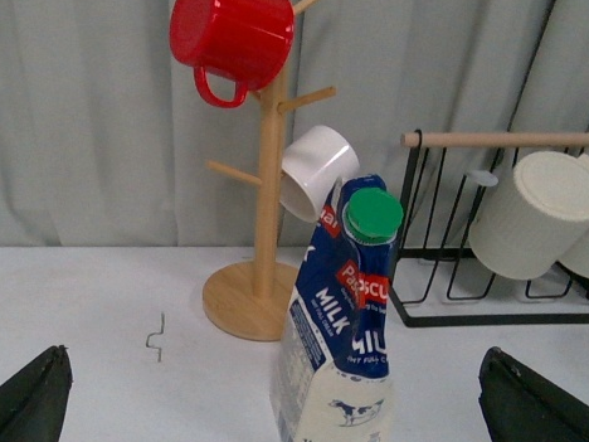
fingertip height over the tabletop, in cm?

The tool tip's height over the tabletop is 25.8cm.

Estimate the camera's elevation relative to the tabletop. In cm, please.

The lens's height over the tabletop is 32.9cm.

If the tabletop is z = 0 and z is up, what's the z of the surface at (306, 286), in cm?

Measured up from the tabletop, the surface at (306, 286) is at 11.7cm.

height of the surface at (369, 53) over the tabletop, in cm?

Measured up from the tabletop, the surface at (369, 53) is at 23.8cm.

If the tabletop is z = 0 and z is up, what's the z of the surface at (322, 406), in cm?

The surface at (322, 406) is 7.5cm above the tabletop.

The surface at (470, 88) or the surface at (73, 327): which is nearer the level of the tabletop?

Of the surface at (470, 88) and the surface at (73, 327), the surface at (73, 327) is lower.

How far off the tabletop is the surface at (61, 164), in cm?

The surface at (61, 164) is 12.2cm above the tabletop.

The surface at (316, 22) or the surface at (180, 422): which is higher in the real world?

Of the surface at (316, 22) and the surface at (180, 422), the surface at (316, 22) is higher.

